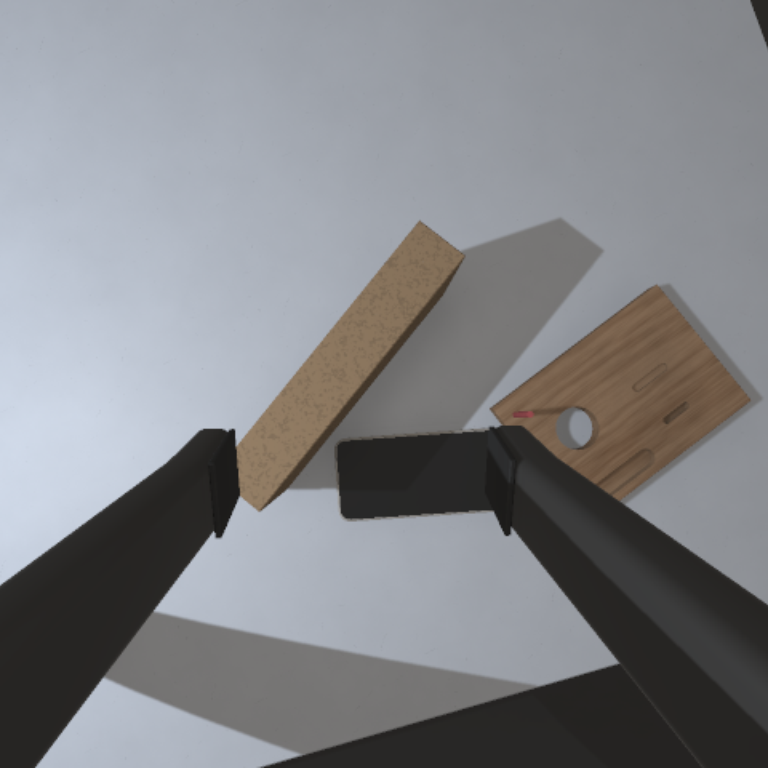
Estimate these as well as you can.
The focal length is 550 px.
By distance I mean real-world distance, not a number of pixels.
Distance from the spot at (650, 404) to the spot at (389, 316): 0.253 metres
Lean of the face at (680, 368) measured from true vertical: 90 degrees
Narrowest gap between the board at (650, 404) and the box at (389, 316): 0.094 metres
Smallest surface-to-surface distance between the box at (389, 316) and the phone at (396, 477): 0.008 metres
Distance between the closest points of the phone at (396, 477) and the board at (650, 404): 0.004 metres
